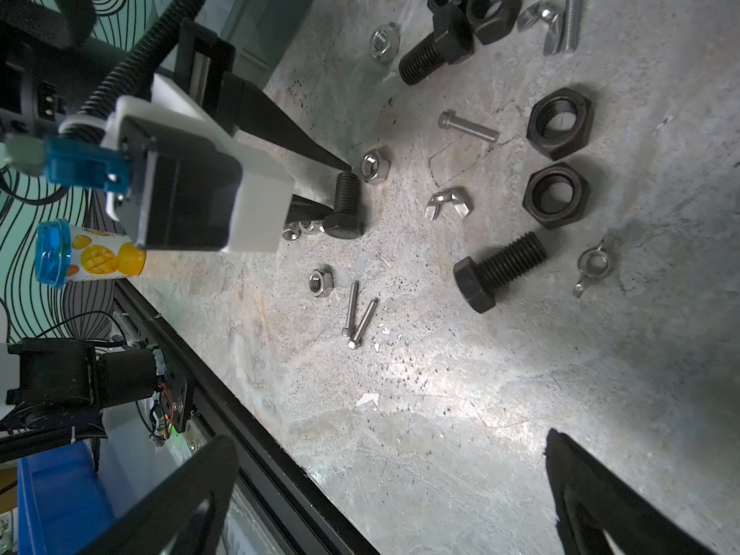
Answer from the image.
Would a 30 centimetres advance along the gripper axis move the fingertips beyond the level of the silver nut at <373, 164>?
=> Yes
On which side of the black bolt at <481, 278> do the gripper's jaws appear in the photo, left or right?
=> Left
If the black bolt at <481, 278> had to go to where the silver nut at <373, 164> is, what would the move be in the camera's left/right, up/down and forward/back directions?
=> Left by 5 centimetres, up by 7 centimetres, forward by 6 centimetres
